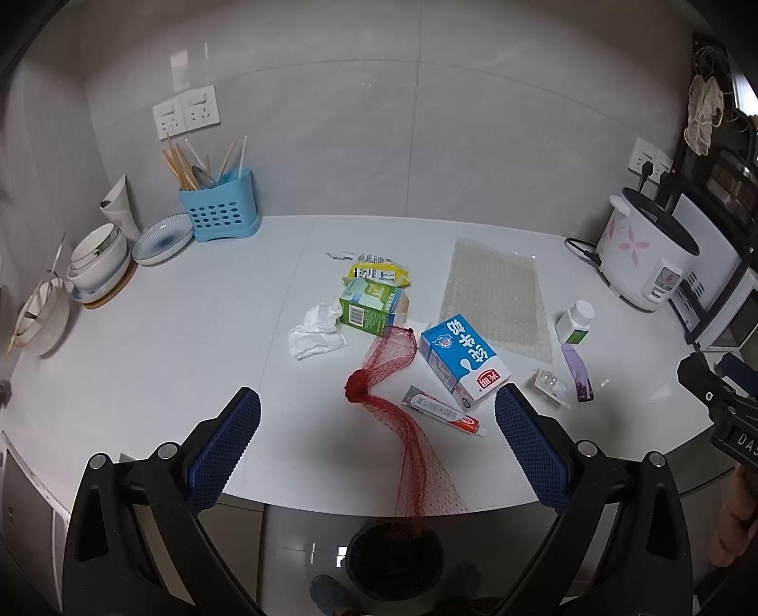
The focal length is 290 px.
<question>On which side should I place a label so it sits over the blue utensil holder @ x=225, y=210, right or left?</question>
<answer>left</answer>
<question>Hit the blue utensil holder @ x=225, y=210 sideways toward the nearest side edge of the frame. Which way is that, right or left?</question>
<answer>left</answer>
